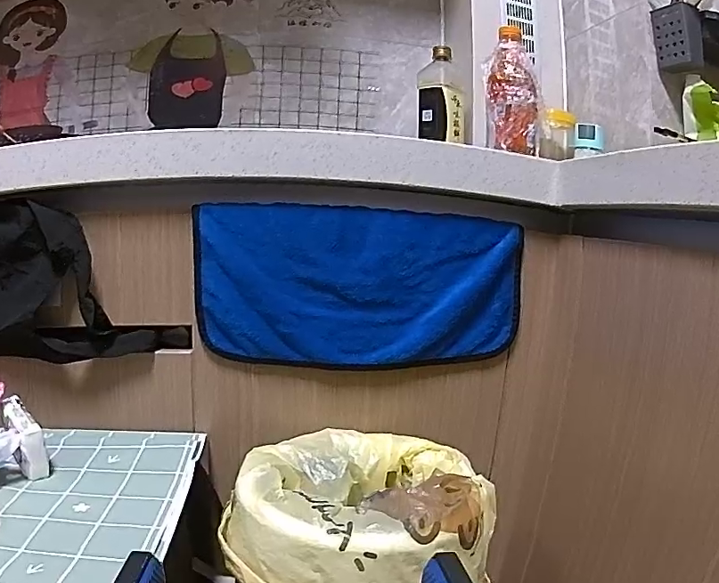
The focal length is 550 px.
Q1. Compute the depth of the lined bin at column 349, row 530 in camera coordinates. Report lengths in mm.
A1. 389 mm

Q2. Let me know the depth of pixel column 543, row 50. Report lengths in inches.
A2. 39 in

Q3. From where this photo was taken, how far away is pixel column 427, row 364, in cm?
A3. 61 cm

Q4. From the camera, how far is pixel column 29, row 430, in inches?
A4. 17 in

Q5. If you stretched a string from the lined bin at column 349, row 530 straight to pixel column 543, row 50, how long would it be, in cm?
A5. 97 cm

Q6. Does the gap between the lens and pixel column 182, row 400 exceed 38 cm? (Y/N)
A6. Y

